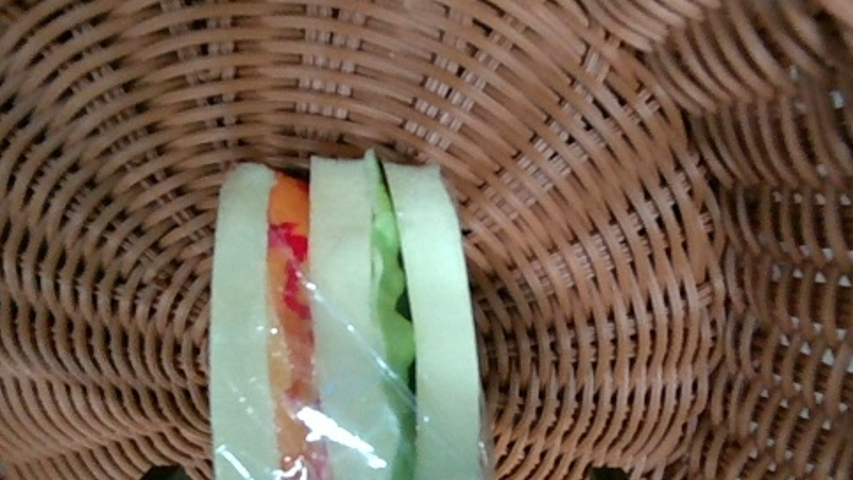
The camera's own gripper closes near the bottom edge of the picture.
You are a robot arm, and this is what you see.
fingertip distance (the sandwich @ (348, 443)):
4.5 cm
